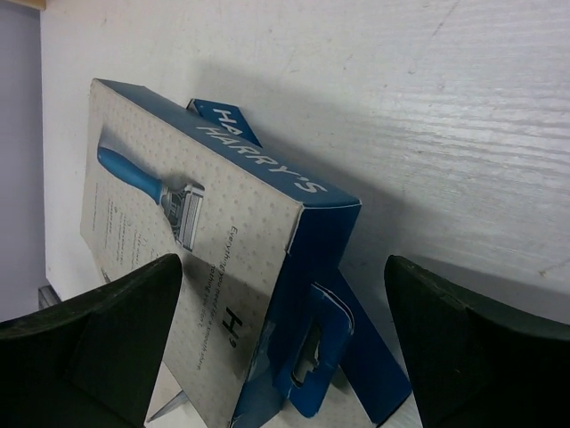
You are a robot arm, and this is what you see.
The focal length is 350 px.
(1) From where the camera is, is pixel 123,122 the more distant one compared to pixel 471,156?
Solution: yes
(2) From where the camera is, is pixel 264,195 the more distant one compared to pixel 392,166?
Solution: no
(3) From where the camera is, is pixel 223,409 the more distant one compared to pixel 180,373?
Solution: no
